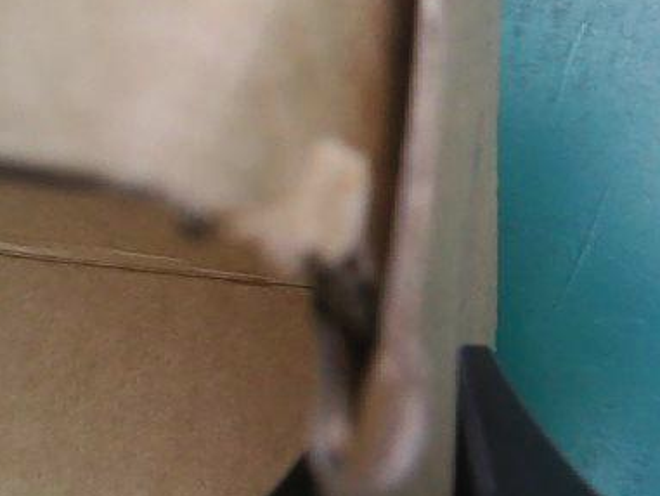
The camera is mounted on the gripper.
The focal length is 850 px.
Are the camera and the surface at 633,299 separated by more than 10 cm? Yes
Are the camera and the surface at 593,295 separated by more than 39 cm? No
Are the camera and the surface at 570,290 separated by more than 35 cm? No
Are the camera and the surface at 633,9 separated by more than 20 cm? Yes
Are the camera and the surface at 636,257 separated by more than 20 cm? Yes
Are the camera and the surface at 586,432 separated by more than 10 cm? Yes
